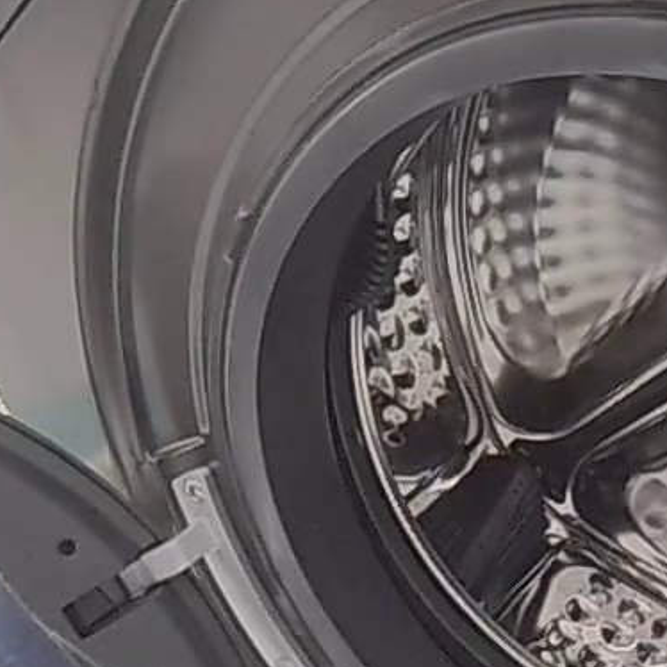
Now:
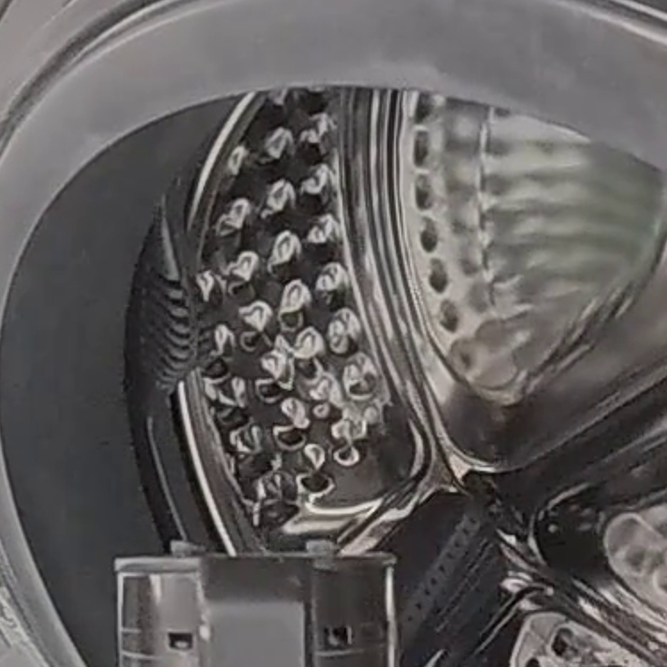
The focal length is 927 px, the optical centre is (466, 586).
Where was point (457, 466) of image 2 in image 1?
[504, 435]
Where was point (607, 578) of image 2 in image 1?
[631, 533]
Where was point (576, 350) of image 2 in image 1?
[617, 331]
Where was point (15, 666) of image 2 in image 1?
[198, 538]
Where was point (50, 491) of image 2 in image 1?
[275, 374]
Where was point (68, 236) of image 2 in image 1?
[364, 168]
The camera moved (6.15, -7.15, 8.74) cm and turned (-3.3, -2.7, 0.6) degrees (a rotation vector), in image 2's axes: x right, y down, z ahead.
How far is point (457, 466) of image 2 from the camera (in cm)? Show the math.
In image 1: (504, 435)
Lens distortion: small
With the camera's turn undone = (504, 435) rotated by (3.3, 2.7, -0.6) degrees = (547, 378)
Shift in x = 547 - 457 = 90 px
Pixels from centre = 547 - 466 = 81 px
Depth = (focal length * move right - pixels from centre * move ahead) / shift = (927 * 6.15 - 81 * 8.74) / 90 = (5701.05 - 707.94) / 90 = 4993.11 / 90 = 55.5 cm
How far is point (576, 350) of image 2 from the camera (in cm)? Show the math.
In image 1: (617, 331)
Lens distortion: too large to triangulate
Depth by eye: about 46.8 cm
